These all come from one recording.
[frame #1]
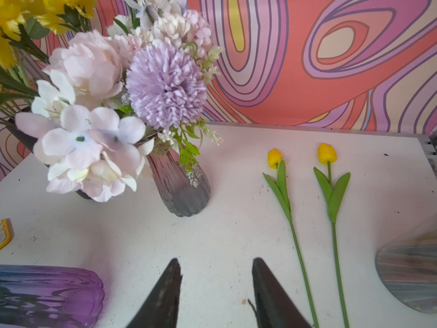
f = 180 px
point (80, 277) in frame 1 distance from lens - 30.2 cm
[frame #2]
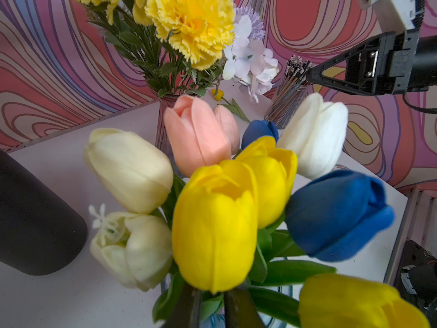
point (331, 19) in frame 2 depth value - 53.6 cm
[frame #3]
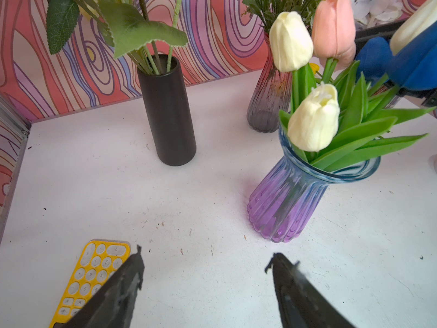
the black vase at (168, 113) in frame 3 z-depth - 32.1 cm
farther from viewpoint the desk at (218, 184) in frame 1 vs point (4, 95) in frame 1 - the desk at (218, 184) in frame 1
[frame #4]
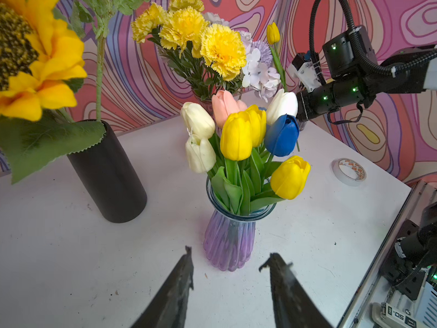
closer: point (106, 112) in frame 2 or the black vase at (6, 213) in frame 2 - the black vase at (6, 213) in frame 2
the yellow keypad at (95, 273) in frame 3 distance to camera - 30.3 cm
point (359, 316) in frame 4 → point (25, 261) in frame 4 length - 65.3 cm
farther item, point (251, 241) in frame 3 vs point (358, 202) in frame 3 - point (358, 202) in frame 3
